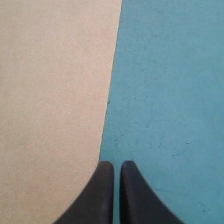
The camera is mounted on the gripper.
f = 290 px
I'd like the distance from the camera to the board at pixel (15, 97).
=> 10.8 inches
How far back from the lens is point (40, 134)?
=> 10.7 inches
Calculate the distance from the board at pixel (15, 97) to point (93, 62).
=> 3.3 inches
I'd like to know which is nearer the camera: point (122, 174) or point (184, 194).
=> point (122, 174)
